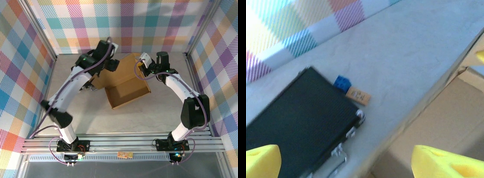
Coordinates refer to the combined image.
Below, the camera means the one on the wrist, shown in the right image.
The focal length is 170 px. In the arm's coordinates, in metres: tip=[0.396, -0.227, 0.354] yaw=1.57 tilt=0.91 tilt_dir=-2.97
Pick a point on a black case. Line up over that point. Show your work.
Black case: at (295, 124)
Going straight down, the gripper lands at: (377, 164)
Offset right in the picture ≈ -0.179 m
Offset up in the picture ≈ 0.090 m
Picture right, in the arm's axes = (cos(yaw), sin(yaw)) = (cos(1.57), sin(1.57)) = (0.001, 1.000)
Picture up, in the arm's axes = (-sin(yaw), cos(yaw)) = (-1.000, 0.001)
Move = offset right × picture right + offset up × picture up = -0.179 × (0.001, 1.000) + 0.090 × (-1.000, 0.001) = (-0.090, -0.179) m
Target = tip + move = (0.396, -0.227) + (-0.090, -0.179) = (0.306, -0.406) m
Distance to move = √((-0.090)² + (-0.179)²) = 0.200 m
Lined up before moving (within 0.02 m)? 0.200 ≥ 0.02, so no
